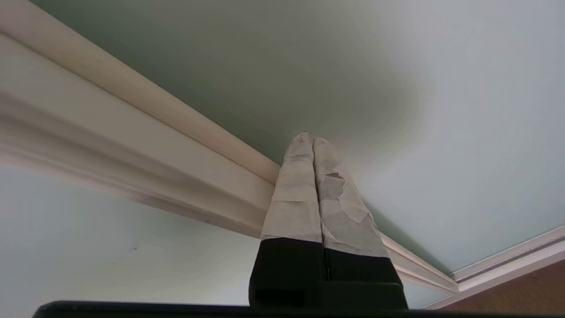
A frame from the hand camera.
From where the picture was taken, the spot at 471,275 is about 0.639 m away.
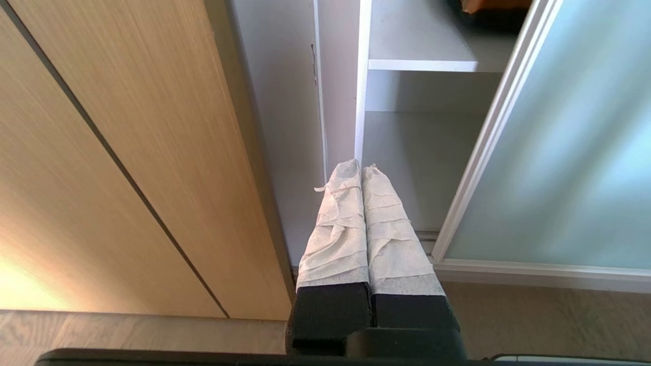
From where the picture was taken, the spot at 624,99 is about 0.441 m away.
